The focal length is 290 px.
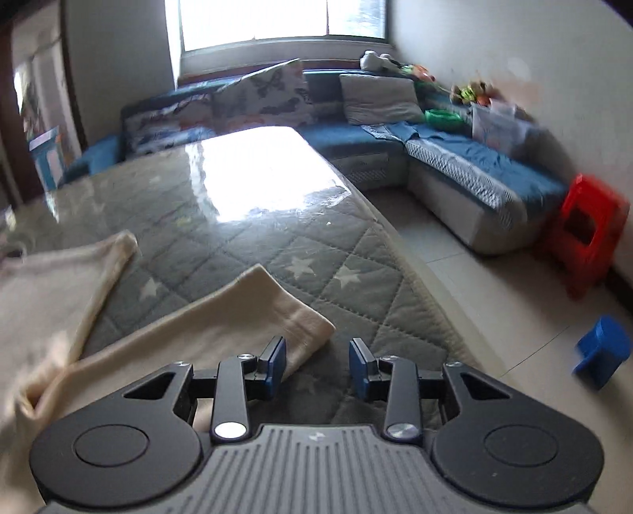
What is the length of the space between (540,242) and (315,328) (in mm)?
1583

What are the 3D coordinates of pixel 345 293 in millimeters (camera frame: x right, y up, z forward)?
(20, -13, 205)

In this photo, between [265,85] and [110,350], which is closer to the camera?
[110,350]

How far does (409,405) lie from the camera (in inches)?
2.59

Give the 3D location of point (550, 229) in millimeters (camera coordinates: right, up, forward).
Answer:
(1159, 223, 1106)

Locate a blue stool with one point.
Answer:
(601,352)

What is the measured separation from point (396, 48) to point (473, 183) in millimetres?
2247

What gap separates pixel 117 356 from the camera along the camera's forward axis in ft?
0.437

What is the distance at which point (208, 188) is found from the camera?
0.346 m

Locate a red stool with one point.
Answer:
(586, 233)

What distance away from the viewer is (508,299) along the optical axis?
1.089 metres

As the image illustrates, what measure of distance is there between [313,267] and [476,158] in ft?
4.802

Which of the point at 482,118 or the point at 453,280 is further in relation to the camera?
the point at 482,118

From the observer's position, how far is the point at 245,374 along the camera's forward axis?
9.1 cm

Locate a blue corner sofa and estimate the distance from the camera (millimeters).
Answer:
(455, 158), 1261 millimeters

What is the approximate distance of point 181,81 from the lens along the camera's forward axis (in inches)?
68.22

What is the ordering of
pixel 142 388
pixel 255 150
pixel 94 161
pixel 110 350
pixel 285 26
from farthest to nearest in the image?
pixel 285 26 → pixel 94 161 → pixel 255 150 → pixel 110 350 → pixel 142 388

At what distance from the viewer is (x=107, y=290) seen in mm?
210

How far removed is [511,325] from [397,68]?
6.790ft

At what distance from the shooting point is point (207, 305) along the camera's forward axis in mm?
159
